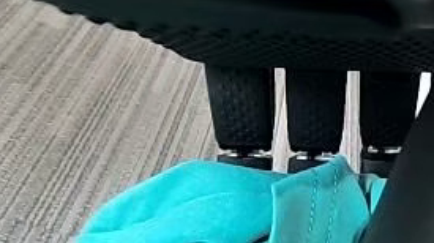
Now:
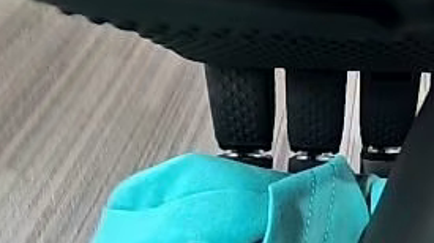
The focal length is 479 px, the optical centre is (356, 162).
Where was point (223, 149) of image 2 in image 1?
on the gripper
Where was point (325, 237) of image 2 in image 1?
moved
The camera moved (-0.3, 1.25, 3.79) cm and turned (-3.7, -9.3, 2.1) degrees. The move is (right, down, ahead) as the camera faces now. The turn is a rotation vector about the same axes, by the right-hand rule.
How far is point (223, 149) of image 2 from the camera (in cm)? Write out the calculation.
Match in image 1: it moves with the camera, so can't triangulate
Depth ~ 12.3 cm
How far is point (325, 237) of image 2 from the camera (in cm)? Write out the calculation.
Match in image 1: it moved, so can't triangulate
Depth ~ 9.4 cm
